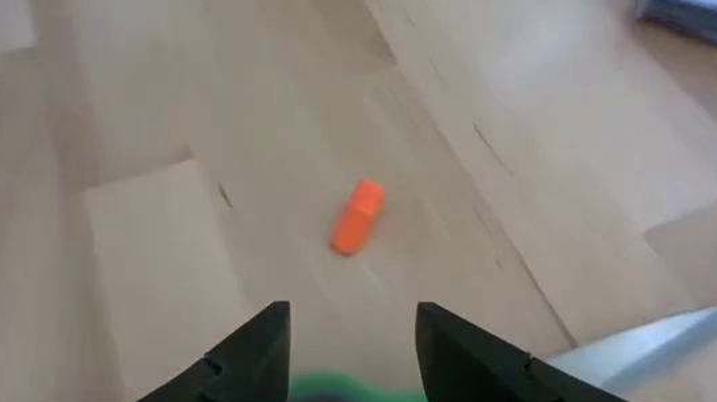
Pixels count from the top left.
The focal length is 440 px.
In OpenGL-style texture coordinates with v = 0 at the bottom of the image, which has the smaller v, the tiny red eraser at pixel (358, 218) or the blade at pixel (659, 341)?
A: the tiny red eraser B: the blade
B

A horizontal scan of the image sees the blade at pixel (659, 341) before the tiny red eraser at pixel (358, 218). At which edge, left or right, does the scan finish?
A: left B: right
A

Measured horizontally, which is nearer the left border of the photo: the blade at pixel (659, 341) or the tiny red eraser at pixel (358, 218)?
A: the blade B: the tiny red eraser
B

